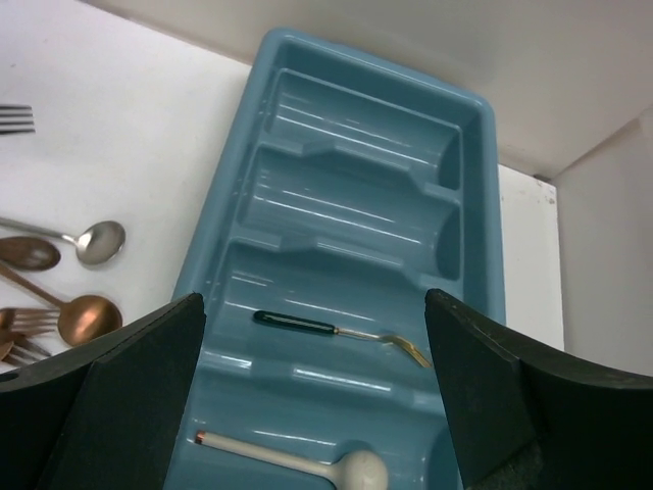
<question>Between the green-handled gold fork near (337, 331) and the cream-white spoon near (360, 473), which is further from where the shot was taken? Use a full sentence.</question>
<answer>Of the cream-white spoon near (360, 473) and the green-handled gold fork near (337, 331), the one sitting further away is the green-handled gold fork.</answer>
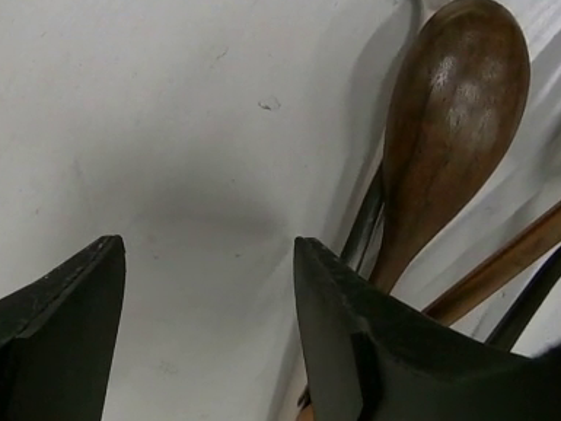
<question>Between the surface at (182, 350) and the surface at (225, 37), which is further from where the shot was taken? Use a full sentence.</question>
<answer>Of the surface at (225, 37) and the surface at (182, 350), the one sitting further away is the surface at (182, 350).</answer>
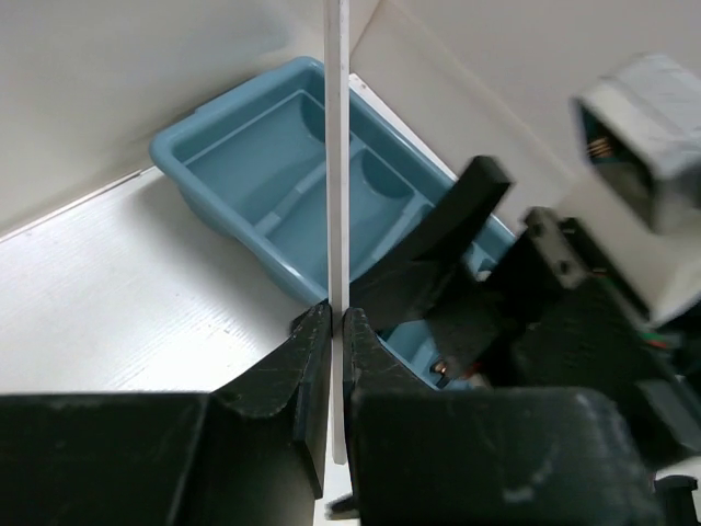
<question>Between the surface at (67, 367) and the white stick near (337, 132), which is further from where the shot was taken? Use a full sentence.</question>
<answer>Of the white stick near (337, 132) and the surface at (67, 367), the one sitting further away is the surface at (67, 367).</answer>
